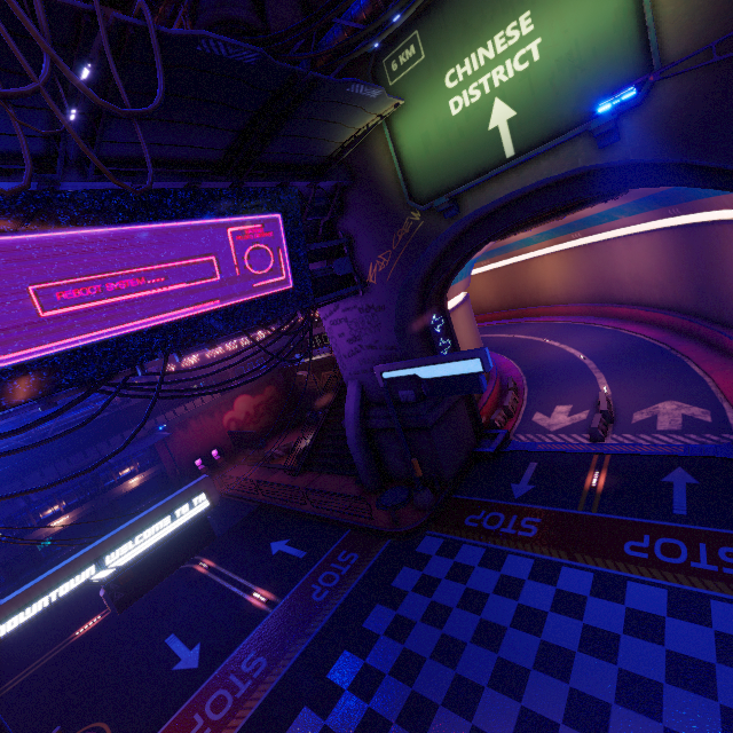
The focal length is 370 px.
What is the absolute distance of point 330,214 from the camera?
1619 centimetres

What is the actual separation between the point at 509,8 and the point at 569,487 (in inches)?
665

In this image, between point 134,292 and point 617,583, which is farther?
point 617,583

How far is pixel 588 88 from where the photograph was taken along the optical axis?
9906 millimetres

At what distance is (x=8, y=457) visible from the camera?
2405cm

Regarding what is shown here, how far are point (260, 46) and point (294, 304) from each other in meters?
11.6

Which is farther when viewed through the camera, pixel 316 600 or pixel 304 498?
pixel 304 498

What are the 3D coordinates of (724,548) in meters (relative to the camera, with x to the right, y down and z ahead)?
(10.74, 5.45, 11.00)

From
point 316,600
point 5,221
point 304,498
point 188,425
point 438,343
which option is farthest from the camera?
point 188,425

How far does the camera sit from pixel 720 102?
901 centimetres

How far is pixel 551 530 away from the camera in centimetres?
1387

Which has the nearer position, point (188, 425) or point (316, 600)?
point (316, 600)

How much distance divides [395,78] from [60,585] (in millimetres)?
17227

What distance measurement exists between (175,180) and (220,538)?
771 inches

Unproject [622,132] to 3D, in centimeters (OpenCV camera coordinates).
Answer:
(718, -657, 1027)

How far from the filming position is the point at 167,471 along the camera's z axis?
3061cm

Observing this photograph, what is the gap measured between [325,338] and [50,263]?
108ft

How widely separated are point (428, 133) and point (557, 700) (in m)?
16.9

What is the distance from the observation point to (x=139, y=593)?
338 inches

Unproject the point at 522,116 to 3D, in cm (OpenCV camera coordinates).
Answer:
(469, -751, 1100)

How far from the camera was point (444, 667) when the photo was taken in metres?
10.5

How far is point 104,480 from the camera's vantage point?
1093 inches

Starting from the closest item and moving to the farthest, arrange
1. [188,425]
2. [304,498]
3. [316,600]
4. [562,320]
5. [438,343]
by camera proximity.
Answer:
[316,600], [438,343], [304,498], [188,425], [562,320]
